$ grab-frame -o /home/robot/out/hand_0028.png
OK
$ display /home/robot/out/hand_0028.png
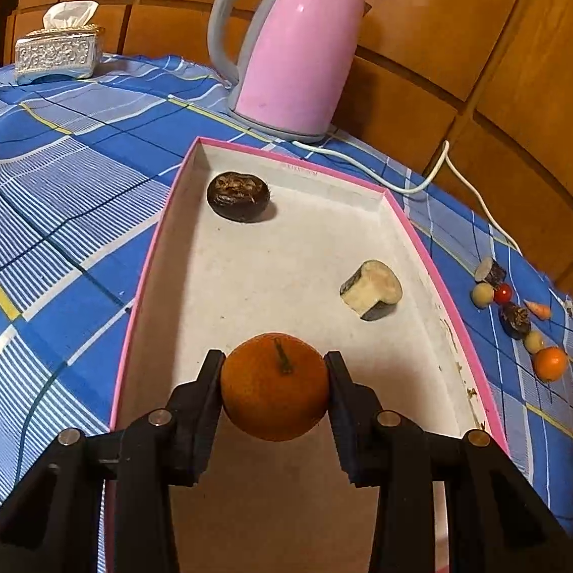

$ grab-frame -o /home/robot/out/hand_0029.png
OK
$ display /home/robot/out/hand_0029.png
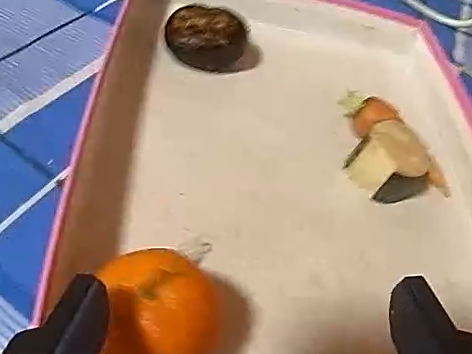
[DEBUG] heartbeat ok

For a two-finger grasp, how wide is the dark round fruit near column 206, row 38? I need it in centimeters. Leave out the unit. 4.4
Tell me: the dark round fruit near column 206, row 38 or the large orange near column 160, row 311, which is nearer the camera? large orange
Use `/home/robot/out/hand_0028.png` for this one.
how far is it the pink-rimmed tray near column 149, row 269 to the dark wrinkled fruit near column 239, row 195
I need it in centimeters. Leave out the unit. 9.2
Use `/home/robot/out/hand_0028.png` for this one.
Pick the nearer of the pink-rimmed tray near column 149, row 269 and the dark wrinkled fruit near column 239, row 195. pink-rimmed tray
